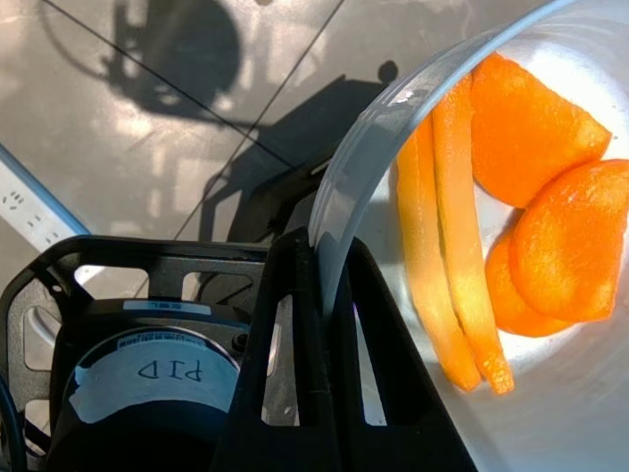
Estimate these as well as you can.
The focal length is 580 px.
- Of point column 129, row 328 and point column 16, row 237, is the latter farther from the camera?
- Yes
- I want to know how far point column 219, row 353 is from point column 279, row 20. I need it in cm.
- 53.5 cm
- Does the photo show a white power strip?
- Yes
